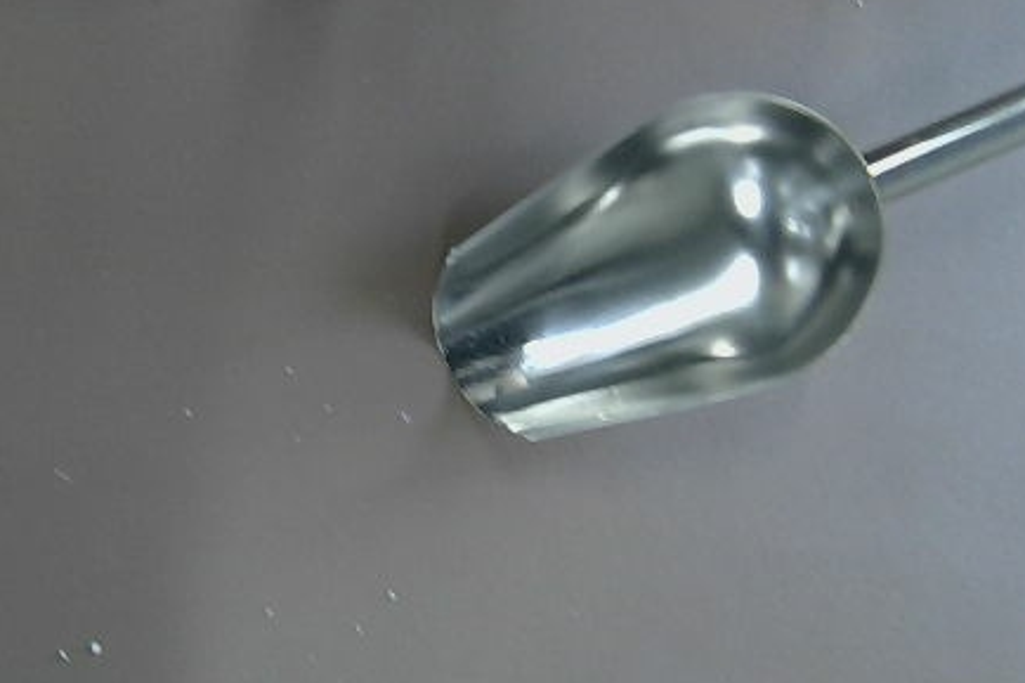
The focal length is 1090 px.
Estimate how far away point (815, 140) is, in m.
0.356
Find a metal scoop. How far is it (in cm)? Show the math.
Location: (683, 270)
Edge pixels: (722, 95), (854, 314)
Apparent size = √((854 − 722)² + (314 − 95)²) = 256 px
True size ≈ 8.3 cm
Depth = focal length × true size / apparent size = 1090 × 8.3 / 256 = 35.3 cm
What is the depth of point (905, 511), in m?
0.402
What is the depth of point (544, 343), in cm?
37.0
